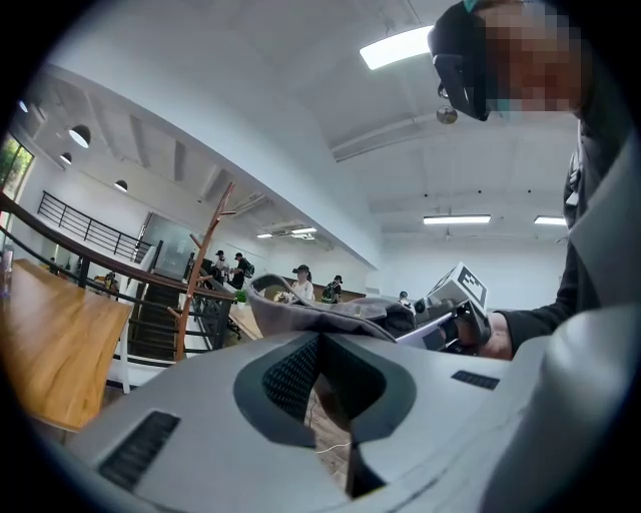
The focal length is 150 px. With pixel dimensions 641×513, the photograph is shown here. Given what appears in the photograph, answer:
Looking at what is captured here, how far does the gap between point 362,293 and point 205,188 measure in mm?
6183

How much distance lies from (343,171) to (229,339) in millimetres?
3483

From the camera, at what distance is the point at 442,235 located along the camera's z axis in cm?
325.7

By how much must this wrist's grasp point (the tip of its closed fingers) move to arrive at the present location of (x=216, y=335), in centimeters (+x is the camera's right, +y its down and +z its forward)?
(-96.4, 66.9, 100.4)

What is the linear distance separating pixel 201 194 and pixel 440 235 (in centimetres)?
784.0

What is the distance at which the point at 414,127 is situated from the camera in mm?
1434

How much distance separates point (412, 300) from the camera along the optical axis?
10.709 ft

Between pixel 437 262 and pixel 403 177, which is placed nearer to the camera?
pixel 403 177

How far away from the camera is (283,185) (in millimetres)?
1585

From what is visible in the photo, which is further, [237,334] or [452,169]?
[237,334]

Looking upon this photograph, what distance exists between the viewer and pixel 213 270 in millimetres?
2209

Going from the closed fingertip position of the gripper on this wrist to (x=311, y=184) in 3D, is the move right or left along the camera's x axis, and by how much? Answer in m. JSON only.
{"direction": "left", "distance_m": 0.150}

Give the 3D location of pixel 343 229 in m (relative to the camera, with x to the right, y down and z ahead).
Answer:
(0.343, -0.429, 2.497)

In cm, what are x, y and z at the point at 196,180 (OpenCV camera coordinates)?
(-414.8, -246.8, 384.5)

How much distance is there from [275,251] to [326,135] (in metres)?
5.400

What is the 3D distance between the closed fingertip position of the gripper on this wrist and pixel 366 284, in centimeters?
413.6

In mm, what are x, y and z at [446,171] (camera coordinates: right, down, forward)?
(2004, -1360, 1863)

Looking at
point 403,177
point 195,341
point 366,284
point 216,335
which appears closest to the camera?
point 216,335

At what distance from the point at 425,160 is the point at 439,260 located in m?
2.382

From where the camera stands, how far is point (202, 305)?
88.86 inches

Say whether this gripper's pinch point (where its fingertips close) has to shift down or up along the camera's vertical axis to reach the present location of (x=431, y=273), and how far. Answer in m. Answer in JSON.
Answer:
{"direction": "down", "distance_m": 0.369}

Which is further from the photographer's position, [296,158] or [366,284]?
[366,284]

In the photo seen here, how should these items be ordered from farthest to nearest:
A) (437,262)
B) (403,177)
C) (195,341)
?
1. (437,262)
2. (403,177)
3. (195,341)

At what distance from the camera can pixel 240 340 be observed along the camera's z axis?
2.209 m

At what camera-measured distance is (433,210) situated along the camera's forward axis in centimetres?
279.7

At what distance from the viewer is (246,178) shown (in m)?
1.328

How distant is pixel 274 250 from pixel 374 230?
466.8 cm
